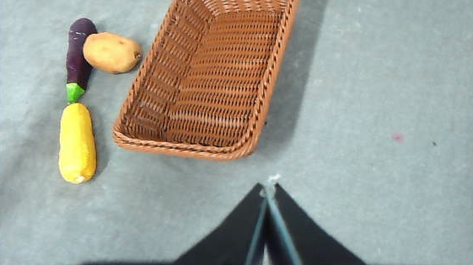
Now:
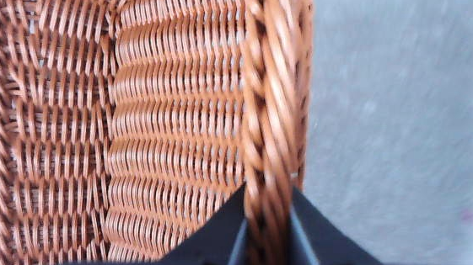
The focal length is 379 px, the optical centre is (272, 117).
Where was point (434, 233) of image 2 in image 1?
[374, 154]
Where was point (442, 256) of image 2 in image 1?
[382, 168]
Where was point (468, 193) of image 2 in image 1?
[394, 122]
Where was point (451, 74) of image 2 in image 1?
[370, 50]
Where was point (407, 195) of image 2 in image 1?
[351, 133]
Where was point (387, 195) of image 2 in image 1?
[336, 137]
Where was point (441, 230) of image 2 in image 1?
[379, 151]
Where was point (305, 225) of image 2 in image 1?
on the gripper
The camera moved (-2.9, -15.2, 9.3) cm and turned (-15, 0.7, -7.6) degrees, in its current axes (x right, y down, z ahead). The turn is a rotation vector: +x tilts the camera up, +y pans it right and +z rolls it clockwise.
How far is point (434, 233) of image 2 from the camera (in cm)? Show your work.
Same point in image 1: (374, 154)
Lens distortion: small
Without the rotation = (374, 154) rotated by (15, -0.7, 7.6) degrees = (370, 67)
Shift in y = 67 − 233 = -166 px
Pixels from centre = 67 − 117 = -50 px
Depth = (focal length × move down − pixels from centre × move ahead) ÷ shift = (379 × (-15.2) − (-50) × 9.3) ÷ (-166) = (-5760.8 − (-465)) ÷ (-166) = -5295.8 ÷ (-166) = 31.9 cm
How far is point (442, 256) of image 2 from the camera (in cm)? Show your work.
Same point in image 1: (382, 168)
Lens distortion: small
Without the rotation = (382, 168) rotated by (15, -0.7, 7.6) degrees = (375, 82)
Shift in y = 82 − 256 = -174 px
Pixels from centre = 82 − 117 = -35 px
Depth = (focal length × move down − pixels from centre × move ahead) ÷ shift = (379 × (-15.2) − (-35) × 9.3) ÷ (-174) = (-5760.8 − (-325.5)) ÷ (-174) = -5435.3 ÷ (-174) = 31.2 cm
